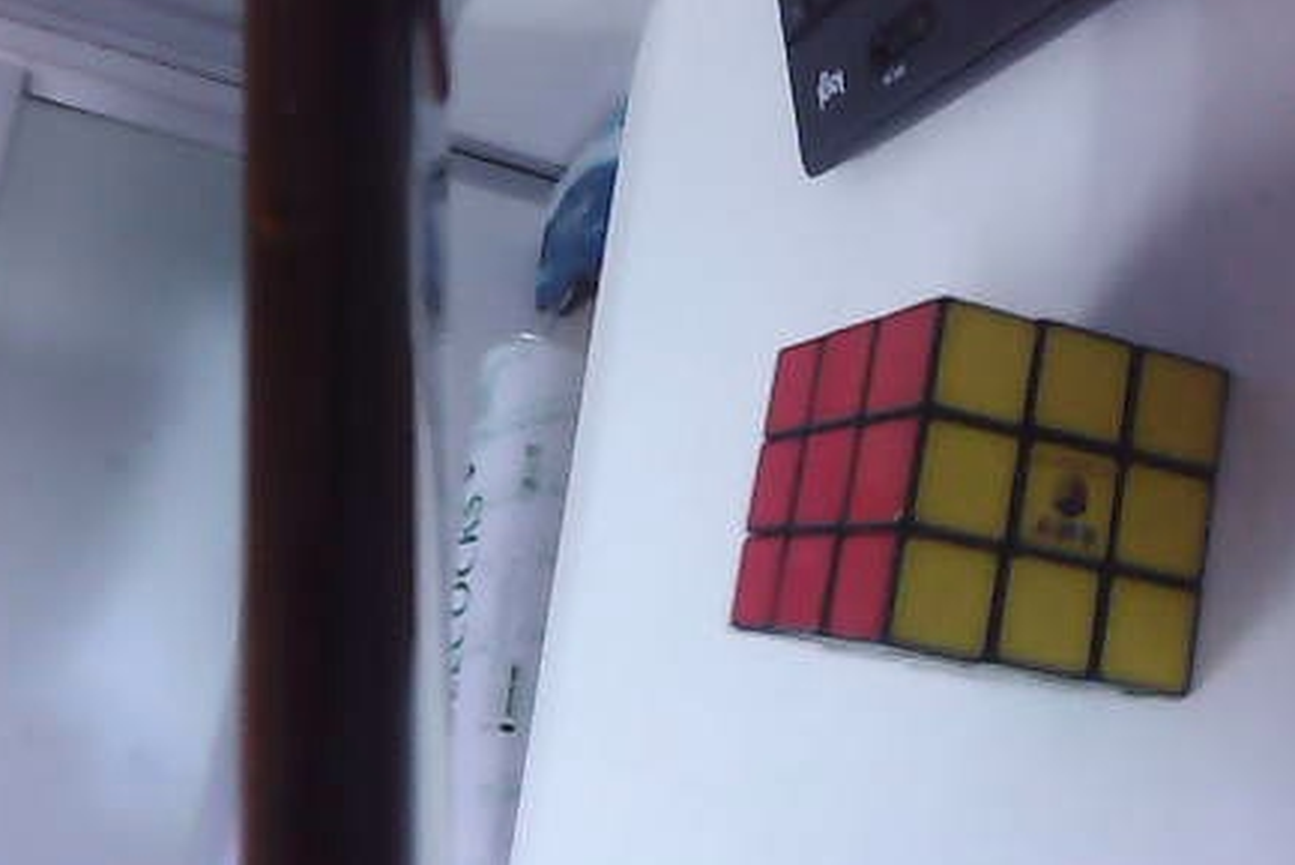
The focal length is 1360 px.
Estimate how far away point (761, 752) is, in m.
0.38
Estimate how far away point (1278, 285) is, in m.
0.23
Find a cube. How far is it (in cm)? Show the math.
Position in the image: (982, 483)
Opposite edges: (761, 450), (1210, 521)
Apparent size = sqrt((1210 - 761)^2 + (521 - 450)^2) = 455 px
Actual size: about 8.1 cm
Distance = focal length * actual size / apparent size = 1360 * 8.1 / 455 = 24.2 cm
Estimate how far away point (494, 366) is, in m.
0.74
